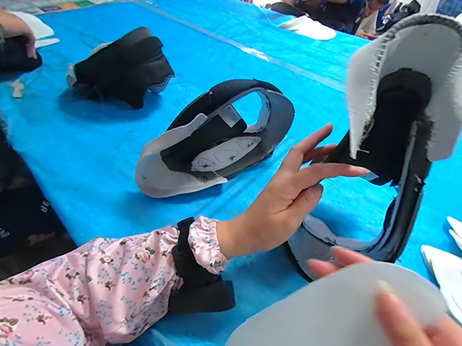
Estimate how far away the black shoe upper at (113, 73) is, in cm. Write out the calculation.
Edge pixels: (70, 90), (163, 45)
Real size ≈ 22.9 cm
Size in pixels = sqrt((163 - 70)^2 + (90 - 45)^2) = 103 px
Focal length ≈ 240 px
Distance from the camera = focal length * real size / size in pixels = 240 * 22.9 / 103 = 53.4 cm
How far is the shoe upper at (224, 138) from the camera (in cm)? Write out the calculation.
Edge pixels: (136, 185), (285, 96)
Real size ≈ 29.8 cm
Size in pixels = sqrt((285 - 136)^2 + (185 - 96)^2) = 174 px
Distance from the camera = focal length * real size / size in pixels = 240 * 29.8 / 174 = 41.1 cm
